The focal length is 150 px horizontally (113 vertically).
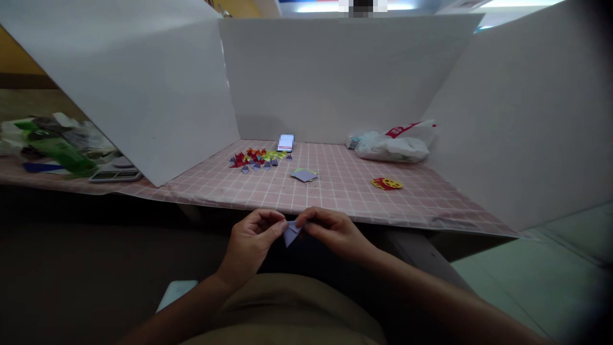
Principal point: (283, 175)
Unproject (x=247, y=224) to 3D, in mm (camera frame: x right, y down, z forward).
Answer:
(-52, 95, 218)

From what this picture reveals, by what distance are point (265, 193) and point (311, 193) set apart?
0.453ft

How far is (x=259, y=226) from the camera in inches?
9.64

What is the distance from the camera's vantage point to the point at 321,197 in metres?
0.43

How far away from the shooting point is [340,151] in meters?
0.77

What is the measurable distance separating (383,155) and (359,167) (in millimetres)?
139

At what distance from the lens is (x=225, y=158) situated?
657mm

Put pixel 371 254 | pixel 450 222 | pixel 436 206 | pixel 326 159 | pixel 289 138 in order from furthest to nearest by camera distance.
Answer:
pixel 289 138 → pixel 326 159 → pixel 436 206 → pixel 450 222 → pixel 371 254

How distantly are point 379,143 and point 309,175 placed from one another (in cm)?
37.4

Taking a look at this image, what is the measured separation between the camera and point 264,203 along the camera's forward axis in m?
0.41

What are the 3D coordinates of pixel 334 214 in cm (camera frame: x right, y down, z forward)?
(7.6, 7.6, 22.0)

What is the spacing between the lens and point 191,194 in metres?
0.44

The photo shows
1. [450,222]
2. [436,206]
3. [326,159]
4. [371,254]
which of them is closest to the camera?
[371,254]

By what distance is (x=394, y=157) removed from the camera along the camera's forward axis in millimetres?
635

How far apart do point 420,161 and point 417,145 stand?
146 millimetres

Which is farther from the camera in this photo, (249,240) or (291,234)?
(291,234)

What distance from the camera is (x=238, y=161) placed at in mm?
615

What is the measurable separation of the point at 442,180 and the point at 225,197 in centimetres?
74.6

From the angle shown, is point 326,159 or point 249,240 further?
point 326,159

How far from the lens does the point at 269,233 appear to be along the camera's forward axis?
215mm

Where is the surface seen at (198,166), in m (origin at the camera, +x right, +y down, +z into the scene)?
(-0.342, -0.051, 0.603)

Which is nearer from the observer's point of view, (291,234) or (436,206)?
(291,234)

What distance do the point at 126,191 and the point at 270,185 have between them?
1.380 feet
